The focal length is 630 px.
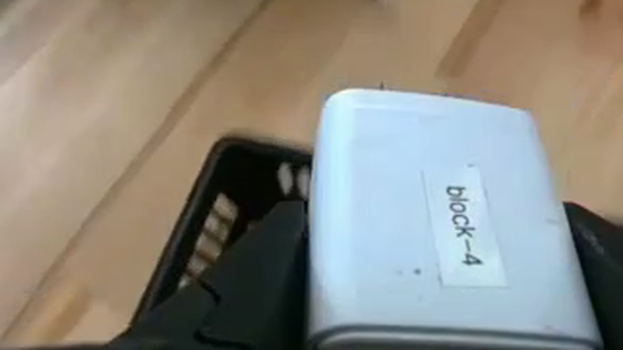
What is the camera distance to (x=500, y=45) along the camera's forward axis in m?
0.265

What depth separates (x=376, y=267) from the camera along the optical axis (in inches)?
3.23

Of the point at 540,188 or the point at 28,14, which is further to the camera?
the point at 28,14

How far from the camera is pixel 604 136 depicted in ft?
0.785

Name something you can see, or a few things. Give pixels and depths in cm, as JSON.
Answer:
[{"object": "white block", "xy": [434, 250], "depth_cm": 8.4}]

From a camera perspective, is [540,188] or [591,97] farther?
[591,97]

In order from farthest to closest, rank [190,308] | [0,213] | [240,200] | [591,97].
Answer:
[0,213] > [591,97] > [240,200] > [190,308]

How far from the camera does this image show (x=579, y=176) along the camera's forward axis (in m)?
0.234

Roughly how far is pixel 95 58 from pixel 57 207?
73 mm

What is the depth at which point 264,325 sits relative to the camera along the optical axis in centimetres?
7.7

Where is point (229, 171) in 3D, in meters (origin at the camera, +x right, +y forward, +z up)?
(-0.026, 0.207, 0.002)

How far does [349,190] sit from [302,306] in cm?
1.9

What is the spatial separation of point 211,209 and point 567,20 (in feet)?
0.580

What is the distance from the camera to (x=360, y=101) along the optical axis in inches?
4.06

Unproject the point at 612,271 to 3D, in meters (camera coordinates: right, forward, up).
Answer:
(0.043, 0.086, -0.014)

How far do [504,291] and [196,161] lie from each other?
0.662 ft

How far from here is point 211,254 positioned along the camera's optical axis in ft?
0.675

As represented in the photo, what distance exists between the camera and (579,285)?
0.276ft
